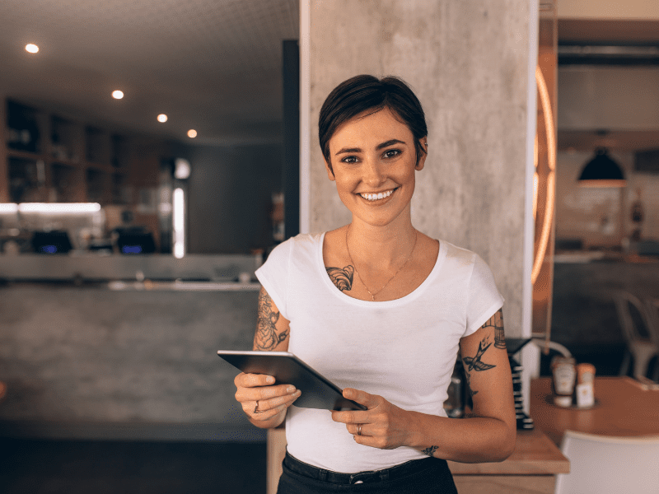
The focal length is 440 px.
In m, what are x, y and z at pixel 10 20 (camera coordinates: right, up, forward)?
(-2.31, 1.64, 3.21)

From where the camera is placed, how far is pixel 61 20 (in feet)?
10.4

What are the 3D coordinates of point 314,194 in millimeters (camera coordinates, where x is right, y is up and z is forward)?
(-59, 203, 1722)

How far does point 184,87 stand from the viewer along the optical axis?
169 inches

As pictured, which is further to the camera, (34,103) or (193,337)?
(34,103)

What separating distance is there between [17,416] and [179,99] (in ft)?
10.1

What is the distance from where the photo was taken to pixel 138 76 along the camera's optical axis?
4.18 meters

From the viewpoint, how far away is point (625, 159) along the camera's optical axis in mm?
8547

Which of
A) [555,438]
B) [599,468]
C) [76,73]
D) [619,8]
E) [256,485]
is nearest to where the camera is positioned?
[599,468]

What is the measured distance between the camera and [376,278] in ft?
3.31

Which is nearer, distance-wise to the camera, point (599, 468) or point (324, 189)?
point (599, 468)

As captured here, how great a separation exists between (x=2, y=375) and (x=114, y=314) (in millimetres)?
950

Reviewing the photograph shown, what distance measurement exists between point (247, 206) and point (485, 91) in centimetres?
301

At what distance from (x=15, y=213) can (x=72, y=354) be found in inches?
80.2

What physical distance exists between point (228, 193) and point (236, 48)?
1.42m

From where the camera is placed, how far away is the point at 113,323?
3422 millimetres

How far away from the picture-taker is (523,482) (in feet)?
4.47

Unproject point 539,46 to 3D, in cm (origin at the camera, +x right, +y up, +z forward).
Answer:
(87, 83, 184)

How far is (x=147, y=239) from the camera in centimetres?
418

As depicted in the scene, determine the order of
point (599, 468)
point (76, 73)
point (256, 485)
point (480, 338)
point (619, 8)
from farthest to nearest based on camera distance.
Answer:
1. point (76, 73)
2. point (256, 485)
3. point (619, 8)
4. point (599, 468)
5. point (480, 338)

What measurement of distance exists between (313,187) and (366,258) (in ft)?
2.47

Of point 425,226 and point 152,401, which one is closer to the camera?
point 425,226

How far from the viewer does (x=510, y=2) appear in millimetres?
1710
